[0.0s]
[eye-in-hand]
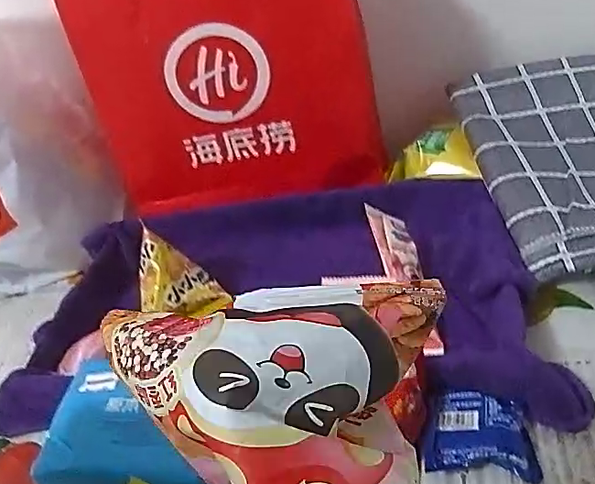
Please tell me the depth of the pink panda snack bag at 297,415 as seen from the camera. 3.9in
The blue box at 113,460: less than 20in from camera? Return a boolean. true
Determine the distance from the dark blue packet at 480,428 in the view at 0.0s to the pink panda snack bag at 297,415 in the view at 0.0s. 7.6in
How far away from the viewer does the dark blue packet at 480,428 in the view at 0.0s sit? 10.1in
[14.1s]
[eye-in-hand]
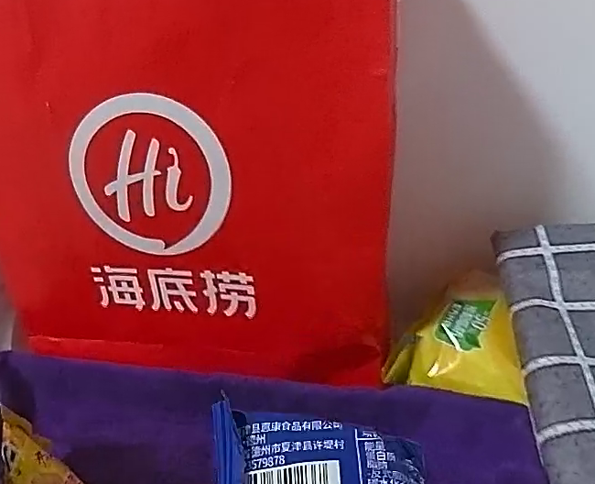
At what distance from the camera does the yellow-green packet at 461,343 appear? 11.9in
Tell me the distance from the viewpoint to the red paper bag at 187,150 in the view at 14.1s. 9.8in
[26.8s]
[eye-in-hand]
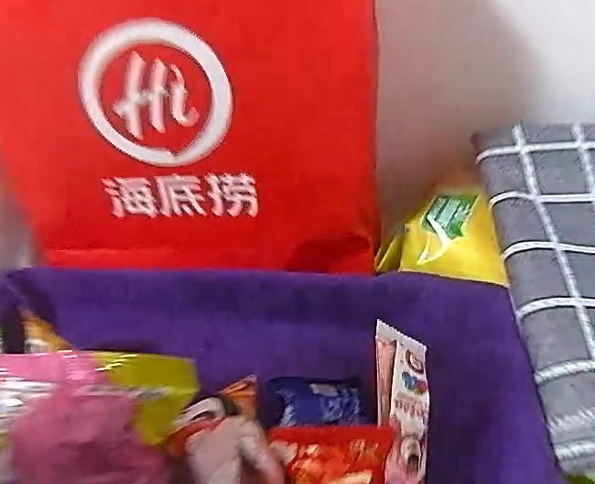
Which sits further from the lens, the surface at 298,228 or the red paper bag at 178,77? the surface at 298,228
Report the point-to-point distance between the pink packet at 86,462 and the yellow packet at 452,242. 9.6in
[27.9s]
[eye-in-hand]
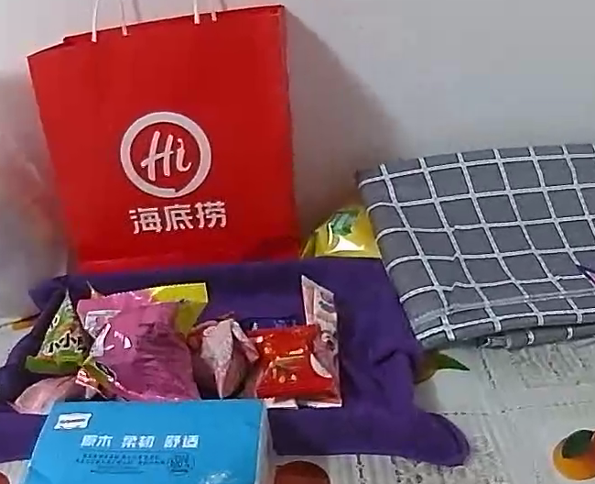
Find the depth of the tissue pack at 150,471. 11.8in
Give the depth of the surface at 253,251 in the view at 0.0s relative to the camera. 18.6in
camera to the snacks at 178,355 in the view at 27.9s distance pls 15.9in
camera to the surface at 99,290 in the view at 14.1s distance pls 11.9in
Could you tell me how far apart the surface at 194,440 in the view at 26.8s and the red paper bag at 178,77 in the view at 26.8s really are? 6.9in
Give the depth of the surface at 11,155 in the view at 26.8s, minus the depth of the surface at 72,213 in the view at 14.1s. 1.7in
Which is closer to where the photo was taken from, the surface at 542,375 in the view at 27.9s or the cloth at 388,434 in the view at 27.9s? the cloth at 388,434 in the view at 27.9s
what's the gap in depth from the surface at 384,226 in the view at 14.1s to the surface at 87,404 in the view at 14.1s 2.3in
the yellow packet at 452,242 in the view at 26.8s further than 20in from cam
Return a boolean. false
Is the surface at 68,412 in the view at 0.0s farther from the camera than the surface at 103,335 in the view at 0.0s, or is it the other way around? the surface at 68,412 in the view at 0.0s
